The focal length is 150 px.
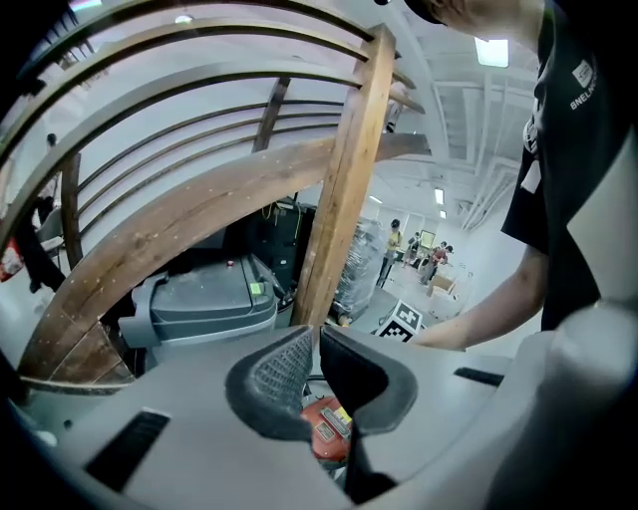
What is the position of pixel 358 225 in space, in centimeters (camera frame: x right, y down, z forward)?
(32.5, -20.4, 117.2)

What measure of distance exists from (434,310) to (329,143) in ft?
11.605

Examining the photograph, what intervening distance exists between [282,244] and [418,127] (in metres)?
2.122

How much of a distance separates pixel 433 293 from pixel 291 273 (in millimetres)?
3168

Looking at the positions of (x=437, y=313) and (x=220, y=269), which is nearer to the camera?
(x=220, y=269)

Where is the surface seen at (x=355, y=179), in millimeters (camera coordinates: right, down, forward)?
(166, -314, 617)

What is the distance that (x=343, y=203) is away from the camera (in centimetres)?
62.2

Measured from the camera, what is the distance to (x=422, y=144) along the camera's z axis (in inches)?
55.42

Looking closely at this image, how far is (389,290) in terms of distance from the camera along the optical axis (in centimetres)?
304.4

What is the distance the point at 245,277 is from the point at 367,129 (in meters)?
0.849

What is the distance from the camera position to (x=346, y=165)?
1.963 feet

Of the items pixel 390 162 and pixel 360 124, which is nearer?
pixel 360 124

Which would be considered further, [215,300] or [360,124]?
[360,124]

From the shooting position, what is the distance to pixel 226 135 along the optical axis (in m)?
1.267

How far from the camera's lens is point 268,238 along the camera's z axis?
1.118 meters

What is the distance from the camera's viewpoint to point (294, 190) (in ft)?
2.031

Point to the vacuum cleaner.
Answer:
[326,427]

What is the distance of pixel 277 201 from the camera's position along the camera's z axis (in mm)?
1025
